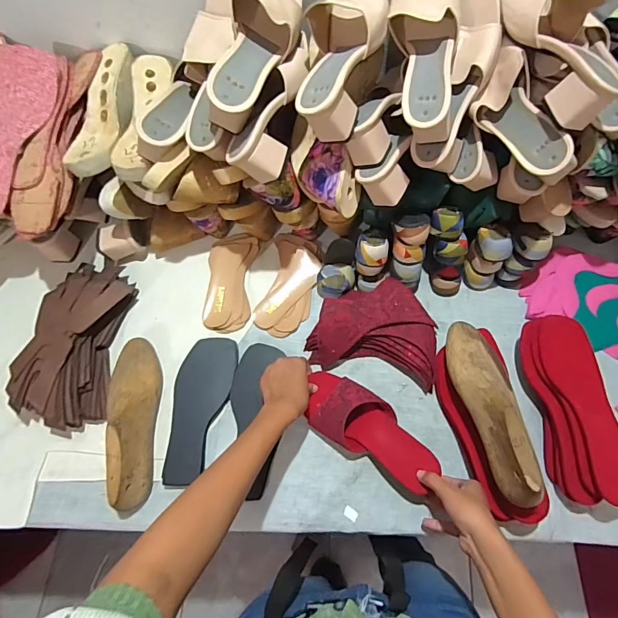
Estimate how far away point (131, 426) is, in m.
0.557
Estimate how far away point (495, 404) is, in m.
0.501
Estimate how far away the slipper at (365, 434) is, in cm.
57.8
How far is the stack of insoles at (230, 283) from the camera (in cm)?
71.0
